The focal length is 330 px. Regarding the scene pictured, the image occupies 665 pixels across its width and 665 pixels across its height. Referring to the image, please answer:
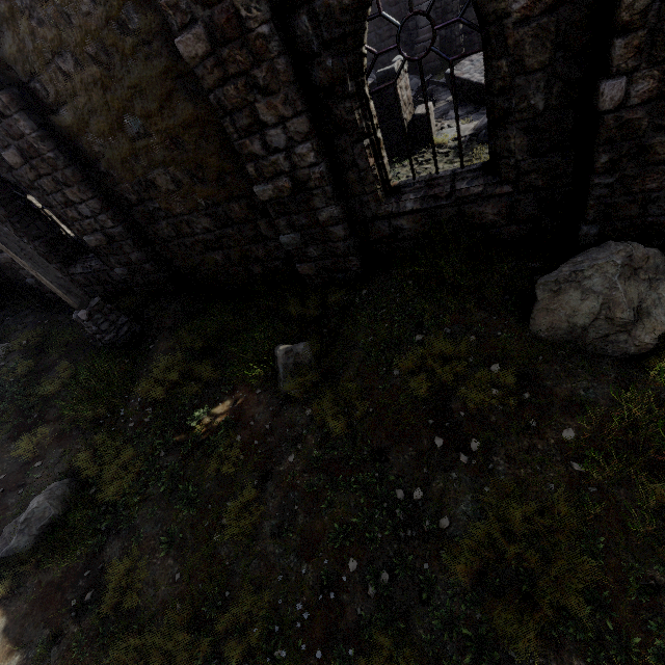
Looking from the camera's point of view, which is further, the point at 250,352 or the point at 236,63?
the point at 250,352

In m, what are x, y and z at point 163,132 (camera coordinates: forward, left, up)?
(5.70, 2.89, 3.43)

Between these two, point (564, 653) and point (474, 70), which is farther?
point (474, 70)

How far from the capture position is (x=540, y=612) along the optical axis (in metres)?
2.65

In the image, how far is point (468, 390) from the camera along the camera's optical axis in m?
4.10

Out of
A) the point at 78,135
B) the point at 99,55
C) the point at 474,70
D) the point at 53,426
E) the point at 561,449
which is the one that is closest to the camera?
the point at 561,449

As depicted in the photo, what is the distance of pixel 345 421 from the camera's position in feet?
15.7

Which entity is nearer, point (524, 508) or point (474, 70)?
point (524, 508)

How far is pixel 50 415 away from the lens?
745 centimetres

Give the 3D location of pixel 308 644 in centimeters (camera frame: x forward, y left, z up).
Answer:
(350, 26, -329)

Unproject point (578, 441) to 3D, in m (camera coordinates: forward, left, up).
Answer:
(3.11, -2.30, -1.02)

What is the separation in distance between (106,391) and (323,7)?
23.6 feet

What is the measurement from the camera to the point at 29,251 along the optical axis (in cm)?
659

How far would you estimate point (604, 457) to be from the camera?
10.2 ft

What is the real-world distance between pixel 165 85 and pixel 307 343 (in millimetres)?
4578

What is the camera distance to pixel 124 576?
446cm

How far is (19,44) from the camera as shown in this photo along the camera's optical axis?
17.4ft

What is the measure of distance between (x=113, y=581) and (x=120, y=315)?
215 inches

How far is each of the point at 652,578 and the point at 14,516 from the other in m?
8.58

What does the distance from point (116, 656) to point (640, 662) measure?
4.98 m

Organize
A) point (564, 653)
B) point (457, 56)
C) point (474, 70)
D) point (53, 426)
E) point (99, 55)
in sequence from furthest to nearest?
1. point (474, 70)
2. point (53, 426)
3. point (99, 55)
4. point (457, 56)
5. point (564, 653)

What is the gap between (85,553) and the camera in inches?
196

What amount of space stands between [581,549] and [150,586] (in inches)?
195
